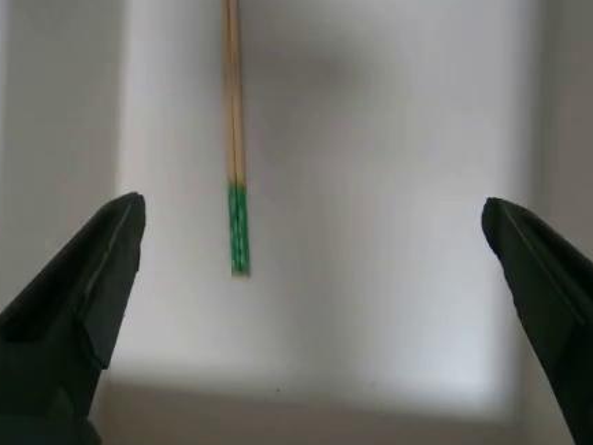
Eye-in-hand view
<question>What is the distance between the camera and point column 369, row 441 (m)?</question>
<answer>About 0.352 meters.</answer>
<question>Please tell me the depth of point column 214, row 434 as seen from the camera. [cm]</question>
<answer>About 36.2 centimeters.</answer>
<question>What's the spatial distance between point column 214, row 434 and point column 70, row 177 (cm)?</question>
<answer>About 22.9 centimeters.</answer>
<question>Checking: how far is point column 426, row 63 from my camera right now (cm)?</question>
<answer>About 33.5 centimeters.</answer>
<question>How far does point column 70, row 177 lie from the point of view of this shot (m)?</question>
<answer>About 0.299 meters.</answer>
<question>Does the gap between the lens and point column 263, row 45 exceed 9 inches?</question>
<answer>Yes.</answer>
